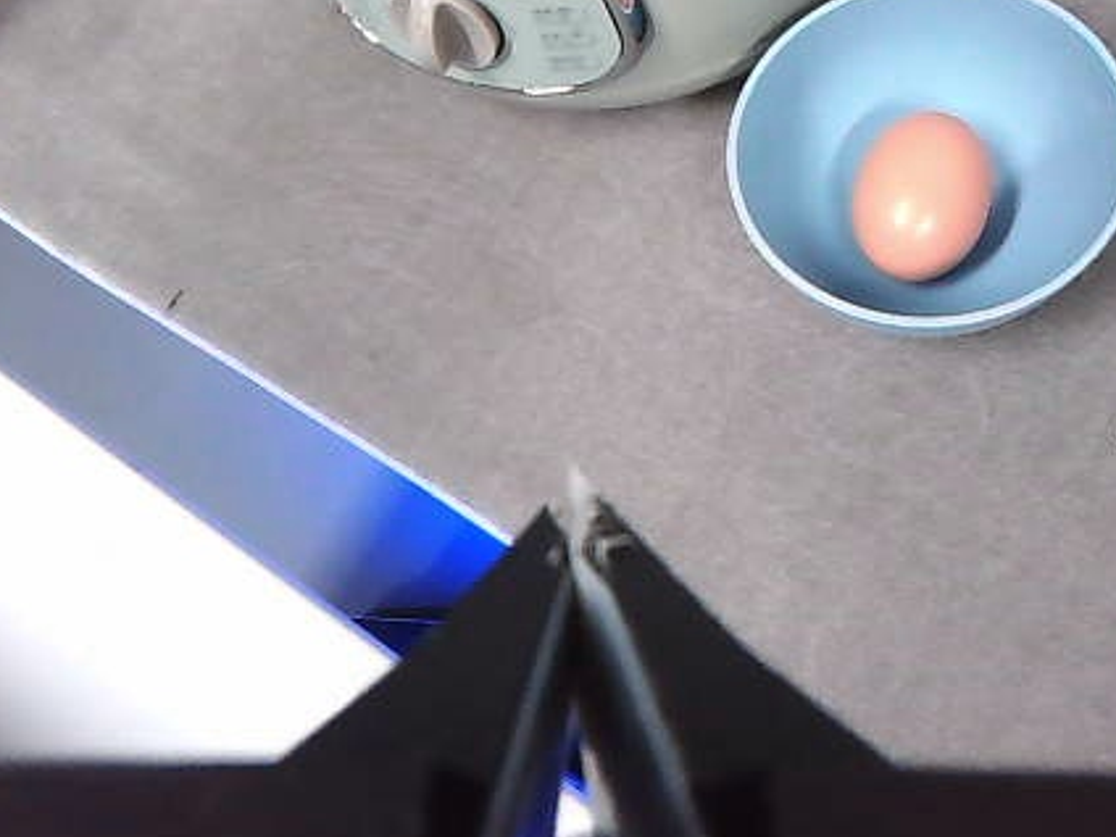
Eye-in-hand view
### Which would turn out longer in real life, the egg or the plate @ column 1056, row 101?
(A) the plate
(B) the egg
A

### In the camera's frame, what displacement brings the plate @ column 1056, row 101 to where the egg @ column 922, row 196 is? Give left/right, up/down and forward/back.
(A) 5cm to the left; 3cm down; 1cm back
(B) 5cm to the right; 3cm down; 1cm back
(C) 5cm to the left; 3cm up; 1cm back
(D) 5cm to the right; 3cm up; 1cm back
A

